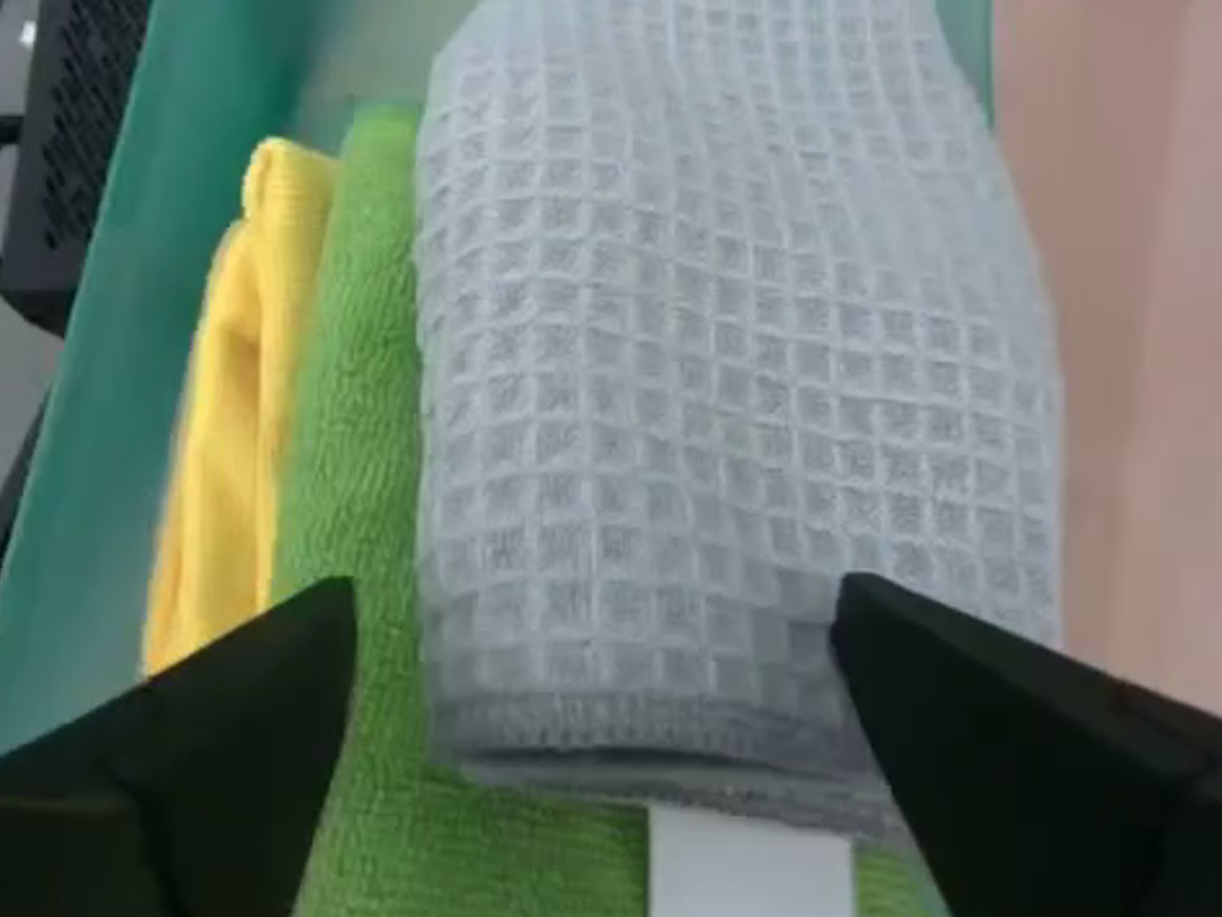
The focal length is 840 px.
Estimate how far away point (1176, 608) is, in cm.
19.8
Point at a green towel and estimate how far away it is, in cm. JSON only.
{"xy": [352, 517], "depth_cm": 12.1}
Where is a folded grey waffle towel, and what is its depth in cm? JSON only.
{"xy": [727, 388], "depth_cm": 12.7}
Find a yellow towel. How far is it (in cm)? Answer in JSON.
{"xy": [223, 443], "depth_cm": 16.4}
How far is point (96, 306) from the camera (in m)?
0.174
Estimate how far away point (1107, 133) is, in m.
0.234
